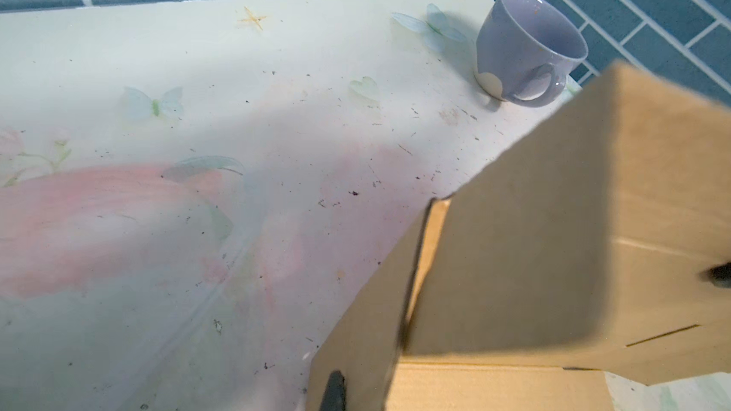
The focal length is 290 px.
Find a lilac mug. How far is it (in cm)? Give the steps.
Pixel: (532, 45)
Edges: (483, 24), (565, 80)
Size in the image = sqrt((565 - 483)**2 + (80 - 24)**2) = 99 px
Actual size ~ 11.1 cm
Depth = focal length * actual size / size in the image = 290 * 11.1 / 99 = 32.5 cm
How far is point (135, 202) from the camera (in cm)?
19.3
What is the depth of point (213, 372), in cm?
16.5
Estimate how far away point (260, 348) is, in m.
0.177
